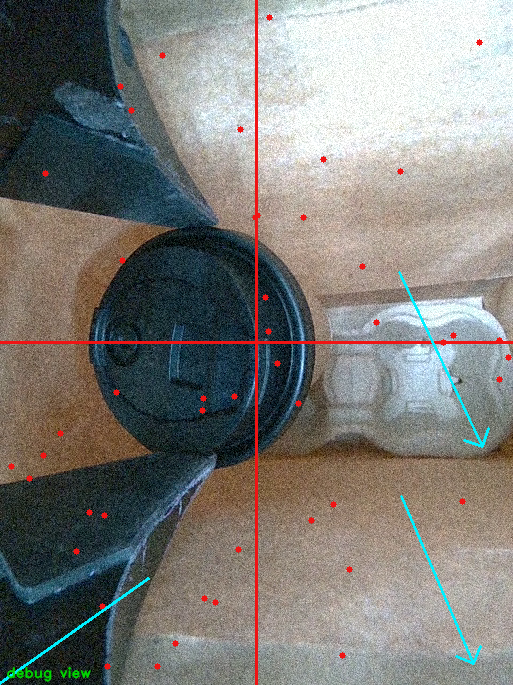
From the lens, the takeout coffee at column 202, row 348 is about 12 cm away.
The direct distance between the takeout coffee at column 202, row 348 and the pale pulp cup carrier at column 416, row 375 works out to 21 cm.
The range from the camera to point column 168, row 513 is 10 cm.
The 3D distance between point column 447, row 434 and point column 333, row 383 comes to 8 cm.
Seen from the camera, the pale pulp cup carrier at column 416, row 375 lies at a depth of 28 cm.
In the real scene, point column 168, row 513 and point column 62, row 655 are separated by 5 cm, point to point.
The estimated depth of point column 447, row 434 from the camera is 27 cm.
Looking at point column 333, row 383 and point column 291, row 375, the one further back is point column 333, row 383.
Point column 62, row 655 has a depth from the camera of 5 cm.
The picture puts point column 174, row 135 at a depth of 13 cm.
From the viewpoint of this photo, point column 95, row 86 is 6 cm away.
